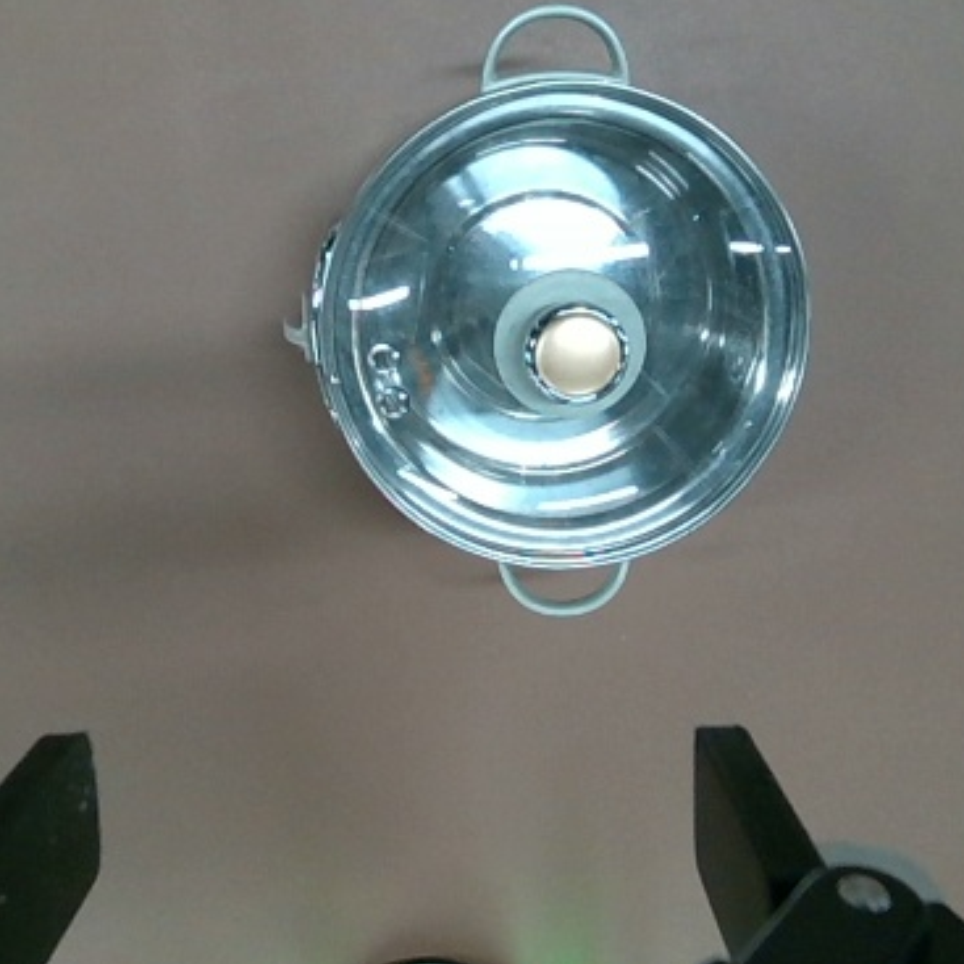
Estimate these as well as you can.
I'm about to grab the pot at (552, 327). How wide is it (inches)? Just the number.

9.5

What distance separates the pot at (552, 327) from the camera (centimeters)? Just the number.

44.8

